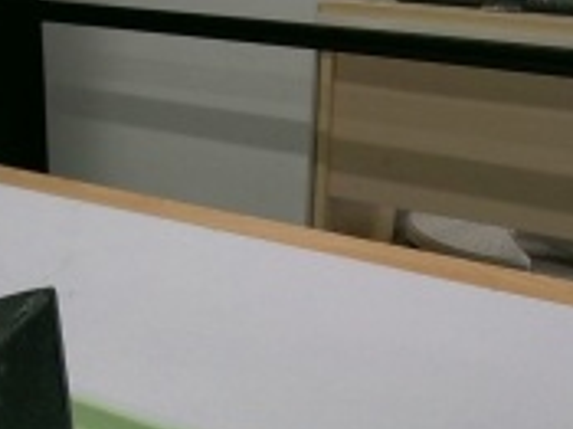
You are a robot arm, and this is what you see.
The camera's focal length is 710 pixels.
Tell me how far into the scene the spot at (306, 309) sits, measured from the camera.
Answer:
39 centimeters
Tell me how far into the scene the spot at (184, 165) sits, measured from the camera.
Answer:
165 centimeters
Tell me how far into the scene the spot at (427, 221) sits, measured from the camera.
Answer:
195 centimeters
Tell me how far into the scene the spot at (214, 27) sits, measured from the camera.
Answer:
123 centimeters
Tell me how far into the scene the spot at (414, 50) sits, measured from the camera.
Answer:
109 centimeters
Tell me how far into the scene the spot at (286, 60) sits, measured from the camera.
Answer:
148 centimeters
